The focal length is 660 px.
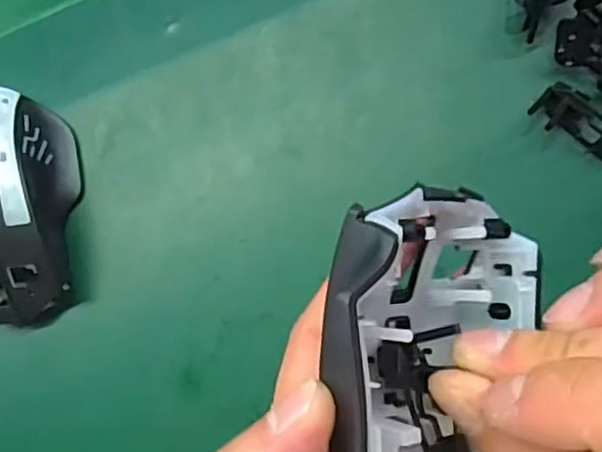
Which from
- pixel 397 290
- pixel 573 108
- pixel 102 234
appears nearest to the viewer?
pixel 397 290

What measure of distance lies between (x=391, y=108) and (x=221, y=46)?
0.088 m

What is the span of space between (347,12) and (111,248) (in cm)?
16.2

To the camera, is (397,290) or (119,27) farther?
(119,27)

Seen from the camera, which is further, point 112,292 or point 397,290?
point 112,292

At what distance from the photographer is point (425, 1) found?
1.052 ft

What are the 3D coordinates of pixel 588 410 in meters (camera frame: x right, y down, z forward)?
(0.058, 0.038, 0.134)

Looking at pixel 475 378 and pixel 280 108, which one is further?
pixel 280 108

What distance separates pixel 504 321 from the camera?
19.1cm

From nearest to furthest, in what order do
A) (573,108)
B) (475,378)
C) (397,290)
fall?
(475,378), (397,290), (573,108)

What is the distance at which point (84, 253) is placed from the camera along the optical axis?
1.082 feet

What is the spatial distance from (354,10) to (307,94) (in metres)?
0.045

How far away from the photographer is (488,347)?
0.172 m

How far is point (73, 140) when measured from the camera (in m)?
0.327

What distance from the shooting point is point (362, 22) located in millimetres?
322

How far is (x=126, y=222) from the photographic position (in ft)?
1.074

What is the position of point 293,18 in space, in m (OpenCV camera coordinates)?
(-0.004, -0.097, 0.324)

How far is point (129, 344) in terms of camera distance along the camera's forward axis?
0.322 m

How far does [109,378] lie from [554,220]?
8.75 inches

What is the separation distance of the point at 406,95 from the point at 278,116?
0.198ft

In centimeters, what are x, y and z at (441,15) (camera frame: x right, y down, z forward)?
(6.4, -9.6, 31.9)

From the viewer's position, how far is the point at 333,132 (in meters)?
0.317

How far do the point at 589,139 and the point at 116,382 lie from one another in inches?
9.74
